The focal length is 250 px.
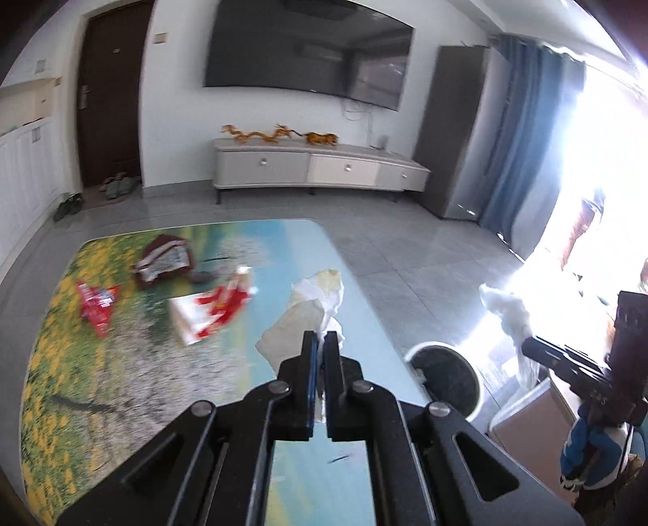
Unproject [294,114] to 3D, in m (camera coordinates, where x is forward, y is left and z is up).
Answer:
(1.528, 0.192, 1.143)

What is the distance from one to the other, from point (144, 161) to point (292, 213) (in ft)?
3.95

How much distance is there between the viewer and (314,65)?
1.28 metres

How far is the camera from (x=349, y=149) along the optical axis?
1730mm

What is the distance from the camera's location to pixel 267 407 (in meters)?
0.07

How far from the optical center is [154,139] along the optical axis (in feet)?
4.17

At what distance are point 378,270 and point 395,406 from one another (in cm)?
118.8

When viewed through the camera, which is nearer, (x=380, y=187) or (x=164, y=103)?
(x=164, y=103)

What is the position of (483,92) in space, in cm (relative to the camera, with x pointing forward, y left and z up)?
(122.8, -126.6, 139.7)

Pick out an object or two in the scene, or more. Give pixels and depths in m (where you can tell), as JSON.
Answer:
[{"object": "box", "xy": [526, 421]}, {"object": "brown wrapper", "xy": [166, 261], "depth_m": 0.332}, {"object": "flower-print table", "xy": [122, 384], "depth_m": 0.200}, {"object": "red-and-white bag", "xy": [211, 312], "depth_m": 0.293}, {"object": "crumpled white tissue", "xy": [308, 312], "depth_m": 0.136}, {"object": "red snack packet", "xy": [97, 304]}]

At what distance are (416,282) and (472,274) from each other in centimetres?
51.1

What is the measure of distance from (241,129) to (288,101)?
1.263ft

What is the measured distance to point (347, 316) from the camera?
35.3 cm

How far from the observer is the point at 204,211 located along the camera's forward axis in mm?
1420

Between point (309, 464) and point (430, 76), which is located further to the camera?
point (430, 76)

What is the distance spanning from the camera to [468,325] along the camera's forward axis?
1014mm

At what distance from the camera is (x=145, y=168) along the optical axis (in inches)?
54.26

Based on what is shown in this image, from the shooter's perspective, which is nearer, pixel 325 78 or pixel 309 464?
pixel 309 464
